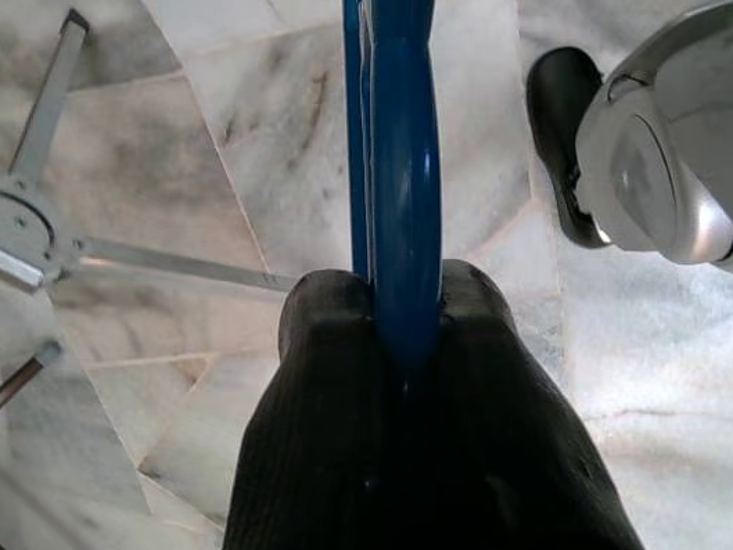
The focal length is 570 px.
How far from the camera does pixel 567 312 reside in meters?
0.620

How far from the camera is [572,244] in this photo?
0.593 meters

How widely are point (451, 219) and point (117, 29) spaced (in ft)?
1.385

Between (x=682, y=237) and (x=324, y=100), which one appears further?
(x=324, y=100)

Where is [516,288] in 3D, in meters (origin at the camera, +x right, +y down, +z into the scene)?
(0.166, 0.016, 0.618)

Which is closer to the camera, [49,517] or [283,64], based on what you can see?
[283,64]

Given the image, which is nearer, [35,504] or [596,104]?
[596,104]

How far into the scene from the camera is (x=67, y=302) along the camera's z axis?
0.726 metres

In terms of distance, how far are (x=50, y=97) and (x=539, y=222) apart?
0.486 metres

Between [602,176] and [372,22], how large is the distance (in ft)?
1.285

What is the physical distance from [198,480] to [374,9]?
2.700 feet

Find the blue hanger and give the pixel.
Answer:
[395,105]

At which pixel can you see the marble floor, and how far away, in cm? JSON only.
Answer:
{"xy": [251, 92], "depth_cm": 59.5}

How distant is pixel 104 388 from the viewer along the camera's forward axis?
2.502 feet

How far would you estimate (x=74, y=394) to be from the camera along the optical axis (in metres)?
0.779

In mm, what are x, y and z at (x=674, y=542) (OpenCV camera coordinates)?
(380, 330, 700)

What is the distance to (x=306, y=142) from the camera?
1.979 feet

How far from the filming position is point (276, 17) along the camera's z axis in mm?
564

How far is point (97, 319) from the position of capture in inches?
28.53
